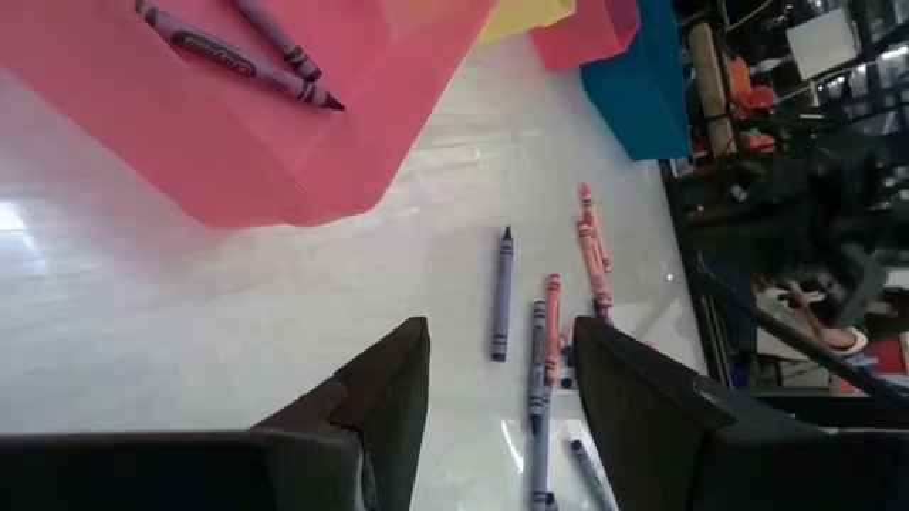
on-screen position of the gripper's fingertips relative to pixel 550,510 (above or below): Above
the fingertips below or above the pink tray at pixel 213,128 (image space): Below
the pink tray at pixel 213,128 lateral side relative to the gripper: Left
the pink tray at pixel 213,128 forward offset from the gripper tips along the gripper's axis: 1.6cm
